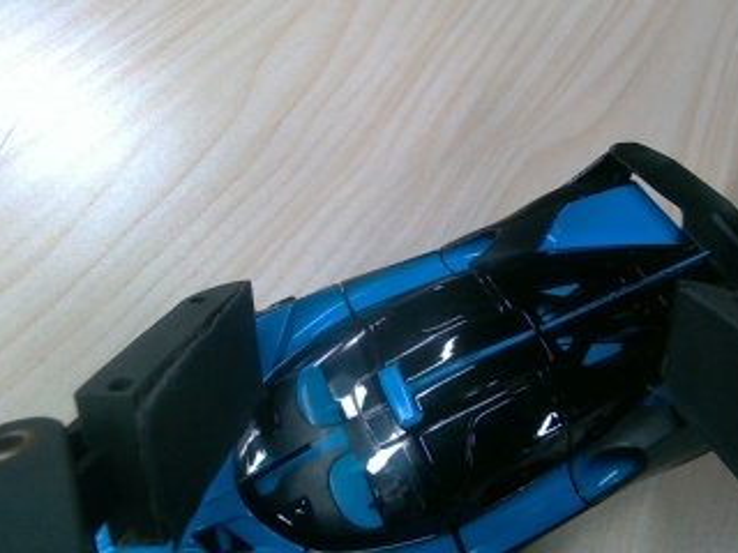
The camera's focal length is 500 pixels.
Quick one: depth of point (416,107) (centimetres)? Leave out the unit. 17.2
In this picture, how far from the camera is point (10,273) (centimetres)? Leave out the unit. 14.5
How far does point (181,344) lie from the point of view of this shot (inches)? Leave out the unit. 2.7
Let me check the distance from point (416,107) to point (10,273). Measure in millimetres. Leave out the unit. 131
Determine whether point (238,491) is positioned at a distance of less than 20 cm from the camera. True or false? True.
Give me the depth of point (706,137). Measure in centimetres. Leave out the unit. 16.4
